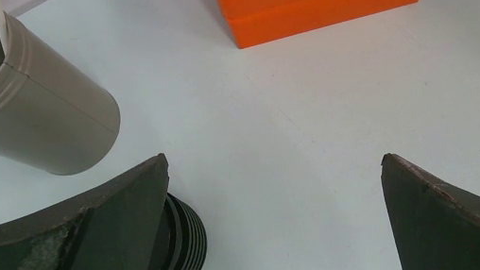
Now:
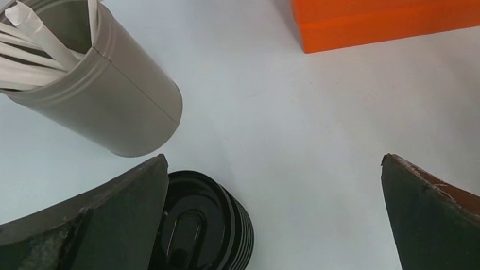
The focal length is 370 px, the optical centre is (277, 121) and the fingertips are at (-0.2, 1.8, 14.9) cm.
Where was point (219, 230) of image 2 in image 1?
[164, 235]
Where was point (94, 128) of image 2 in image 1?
[20, 149]
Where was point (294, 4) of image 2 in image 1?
[220, 1]
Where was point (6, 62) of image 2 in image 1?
out of view
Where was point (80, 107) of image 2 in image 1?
out of view
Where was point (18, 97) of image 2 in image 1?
out of view
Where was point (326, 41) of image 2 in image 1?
[258, 34]
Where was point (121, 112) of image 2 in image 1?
[49, 129]
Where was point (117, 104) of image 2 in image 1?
[44, 120]
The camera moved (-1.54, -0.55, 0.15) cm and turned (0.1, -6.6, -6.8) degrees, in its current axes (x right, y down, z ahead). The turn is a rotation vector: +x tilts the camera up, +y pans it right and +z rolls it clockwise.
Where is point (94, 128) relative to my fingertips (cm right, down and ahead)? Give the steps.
In image 1: (20, 149)
Lens distortion: small
Without the rotation = (20, 149) rotated by (-0.1, 6.6, 6.8) degrees = (77, 122)
Parallax in x = 77 - 94 = -17 px
Pixels from centre = 77 - 277 = -200 px
Depth = (focal length * move right - pixels from centre * move ahead) / parallax = (370 * (-1.54) - (-200) * 0.15) / (-17) = (-569.8 - (-30)) / (-17) = -539.8 / (-17) = 31.8 cm
Right of the camera ≈ -15.9 cm
Down from the camera ≈ 0.6 cm
From the fingertips = (right, down, depth) - fingertips = (-15.9, 0.6, 31.8) - (-0.2, 1.8, 14.9) = (-15.7, -1.2, 16.9) cm
Between the fingers? no
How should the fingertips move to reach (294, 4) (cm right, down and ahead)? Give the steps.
In image 1: (220, 1)
Lens distortion: small
Without the rotation = (220, 1) rotated by (-0.1, 6.6, 6.8) degrees = (277, -1)
Parallax in x = 277 - 294 = -17 px
Pixels from centre = 277 - 277 = 0 px
Depth = (focal length * move right - pixels from centre * move ahead) / parallax = (370 * (-1.54) - 0 * 0.15) / (-17) = (-569.8 - 0) / (-17) = -569.8 / (-17) = 33.5 cm
Right of the camera = (x - centre x) * depth / focal length = (294 - 277) * 33.5 / 370 = 1.5 cm
Down from the camera = (y - centre y) * depth / focal length = (4 - 121) * 33.5 / 370 = -10.6 cm
From the fingertips = (right, down, depth) - fingertips = (1.5, -10.6, 33.5) - (-0.2, 1.8, 14.9) = (1.7, -12.4, 18.6) cm
Between the fingers? no
